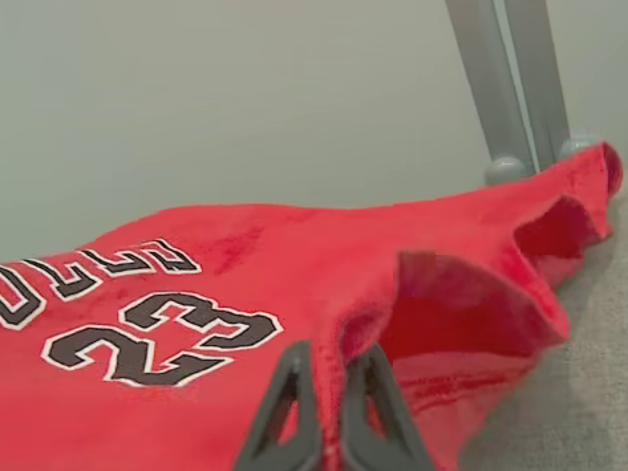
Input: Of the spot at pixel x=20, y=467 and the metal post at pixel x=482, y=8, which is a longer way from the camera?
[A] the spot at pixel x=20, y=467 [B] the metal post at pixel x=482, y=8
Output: [B] the metal post at pixel x=482, y=8
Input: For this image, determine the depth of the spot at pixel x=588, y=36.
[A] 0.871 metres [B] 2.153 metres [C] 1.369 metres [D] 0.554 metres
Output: [D] 0.554 metres
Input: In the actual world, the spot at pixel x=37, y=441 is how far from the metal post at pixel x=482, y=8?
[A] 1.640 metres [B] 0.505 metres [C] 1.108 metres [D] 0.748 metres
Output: [B] 0.505 metres
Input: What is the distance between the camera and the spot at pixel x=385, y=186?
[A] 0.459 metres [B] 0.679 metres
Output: [B] 0.679 metres
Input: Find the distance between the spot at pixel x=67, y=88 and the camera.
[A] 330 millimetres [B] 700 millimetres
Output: [B] 700 millimetres
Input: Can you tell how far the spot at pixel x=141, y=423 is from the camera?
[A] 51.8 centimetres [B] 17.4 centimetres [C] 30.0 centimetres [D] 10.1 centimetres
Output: [B] 17.4 centimetres
